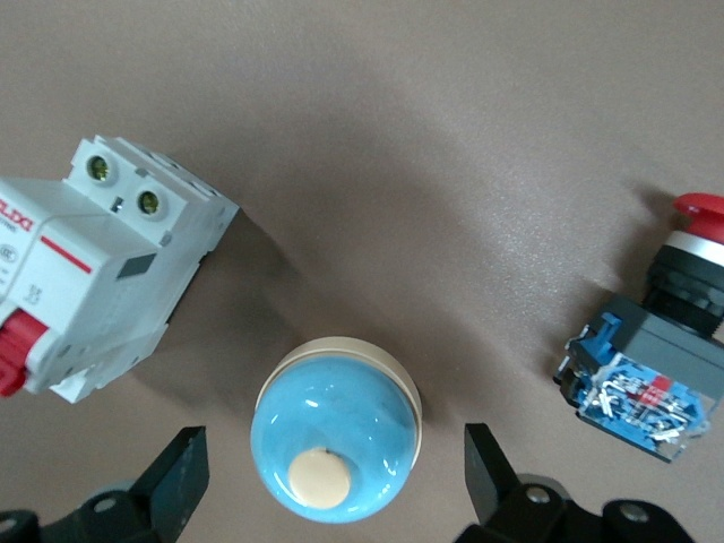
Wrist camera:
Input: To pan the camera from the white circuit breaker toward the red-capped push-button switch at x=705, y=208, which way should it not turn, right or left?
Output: left
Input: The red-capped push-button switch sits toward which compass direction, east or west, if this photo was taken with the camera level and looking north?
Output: east
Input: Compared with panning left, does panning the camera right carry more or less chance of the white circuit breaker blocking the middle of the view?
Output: less
